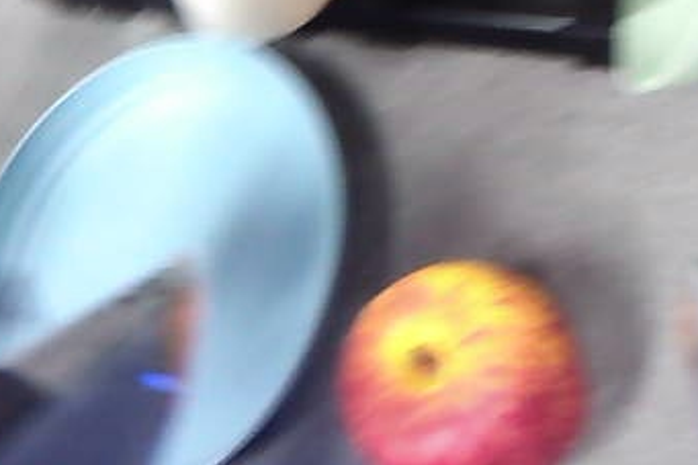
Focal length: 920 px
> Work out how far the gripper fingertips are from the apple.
Around 14.3 cm.
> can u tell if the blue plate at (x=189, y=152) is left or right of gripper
Left.
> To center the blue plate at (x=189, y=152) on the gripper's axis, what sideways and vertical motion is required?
Left: 11.6 cm, down: 10.2 cm.
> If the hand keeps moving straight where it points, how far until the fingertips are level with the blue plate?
Around 27.2 cm.
